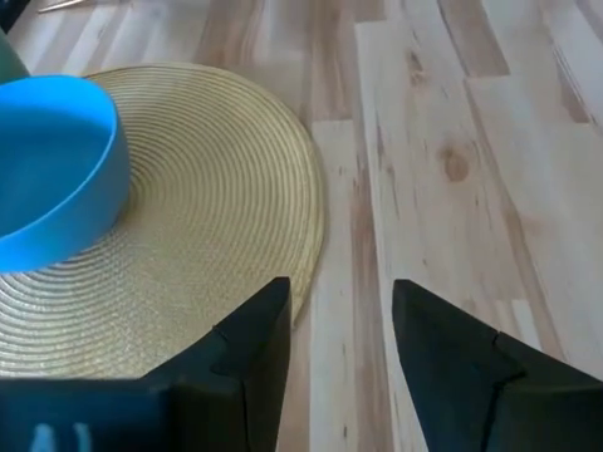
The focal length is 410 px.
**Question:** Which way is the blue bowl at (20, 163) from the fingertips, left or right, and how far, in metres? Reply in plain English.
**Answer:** The lateral move that lines the hand up with the blue bowl is 0.236 metres to the left.

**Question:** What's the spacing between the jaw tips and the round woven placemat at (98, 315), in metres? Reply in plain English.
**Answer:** The round woven placemat sits 0.215 metres from the gripper's fingertips.

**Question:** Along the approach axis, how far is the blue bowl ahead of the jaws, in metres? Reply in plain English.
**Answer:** Along the gripper's pointing direction, the blue bowl lies ahead of the fingertips by 0.213 metres.

